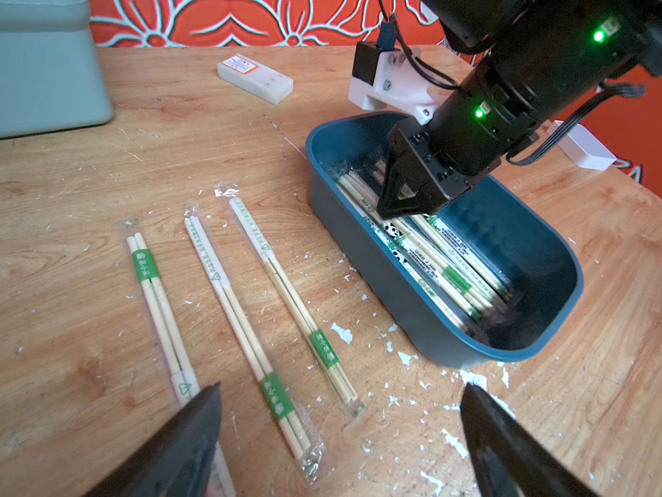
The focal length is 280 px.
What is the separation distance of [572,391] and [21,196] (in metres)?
0.49

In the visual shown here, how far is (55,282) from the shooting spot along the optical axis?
0.669 ft

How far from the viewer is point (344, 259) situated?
0.27 meters

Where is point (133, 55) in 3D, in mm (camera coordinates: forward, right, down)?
(388, -276, -252)

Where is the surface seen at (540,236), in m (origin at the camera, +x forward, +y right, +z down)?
(0.254, 0.196, -0.011)

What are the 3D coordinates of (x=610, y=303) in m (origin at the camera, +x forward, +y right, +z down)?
(0.304, 0.313, 0.058)

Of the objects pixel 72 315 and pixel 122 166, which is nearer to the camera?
pixel 72 315

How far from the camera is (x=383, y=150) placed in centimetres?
33.5

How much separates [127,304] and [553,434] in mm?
332

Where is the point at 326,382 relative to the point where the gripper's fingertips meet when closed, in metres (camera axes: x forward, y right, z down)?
(0.106, -0.006, 0.041)

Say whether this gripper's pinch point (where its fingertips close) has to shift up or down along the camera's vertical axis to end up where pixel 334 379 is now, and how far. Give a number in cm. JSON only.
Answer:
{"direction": "down", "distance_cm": 3.9}

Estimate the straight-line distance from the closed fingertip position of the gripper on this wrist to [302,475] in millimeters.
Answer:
110

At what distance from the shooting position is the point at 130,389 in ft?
0.58

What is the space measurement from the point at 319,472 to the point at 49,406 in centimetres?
16.1

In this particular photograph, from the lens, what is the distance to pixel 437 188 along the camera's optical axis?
0.21 meters

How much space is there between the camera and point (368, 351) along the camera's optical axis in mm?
221

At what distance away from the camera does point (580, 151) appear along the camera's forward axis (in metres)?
0.47

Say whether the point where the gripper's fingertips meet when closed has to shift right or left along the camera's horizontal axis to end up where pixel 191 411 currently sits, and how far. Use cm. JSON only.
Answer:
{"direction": "left", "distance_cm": 4.3}

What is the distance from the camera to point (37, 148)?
26.7 centimetres

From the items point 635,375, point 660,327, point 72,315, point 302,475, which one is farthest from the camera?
point 660,327

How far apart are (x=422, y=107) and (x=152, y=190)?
0.25 meters

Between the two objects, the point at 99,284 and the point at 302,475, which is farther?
the point at 99,284

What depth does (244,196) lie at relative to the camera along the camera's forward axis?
11.19 inches

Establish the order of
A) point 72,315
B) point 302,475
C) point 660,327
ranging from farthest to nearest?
point 660,327
point 72,315
point 302,475

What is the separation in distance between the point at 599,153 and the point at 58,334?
765 millimetres

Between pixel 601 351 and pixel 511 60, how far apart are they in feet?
0.90
